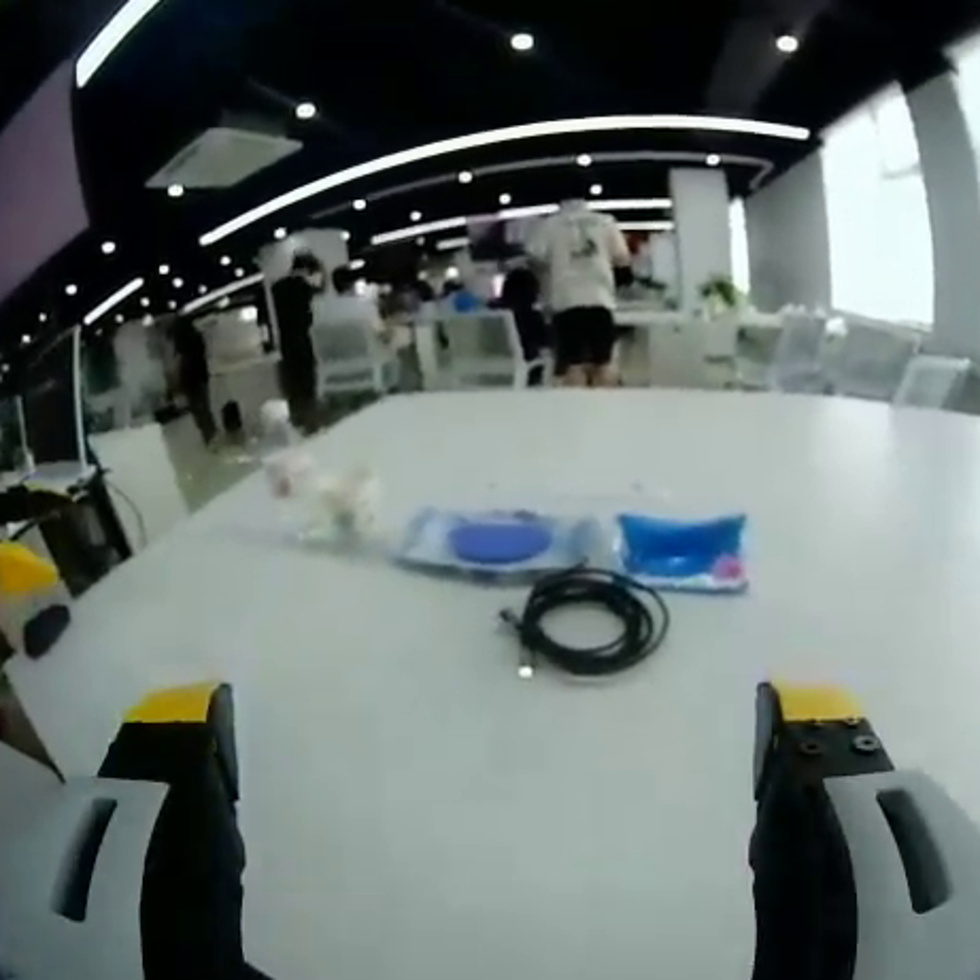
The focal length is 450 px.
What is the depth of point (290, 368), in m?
3.347
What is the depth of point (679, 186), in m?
4.198
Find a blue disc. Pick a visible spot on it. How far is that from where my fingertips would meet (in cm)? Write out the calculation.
Where the fingertips would meet: at (529, 678), depth ≈ 12.8 cm
Blue disc: at (475, 543), depth ≈ 47.6 cm
Ahead = object depth - fingertip depth = 47.6 - 12.8 = 34.8 cm
Right of the fingertips ≈ -2.9 cm
Down from the fingertips ≈ -0.3 cm
Distance = sqrt(ahead^2 + right^2 + down^2) = sqrt(34.8^2 + (-2.9)^2 + (-0.3)^2) = 34.9 cm
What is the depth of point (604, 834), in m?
0.191
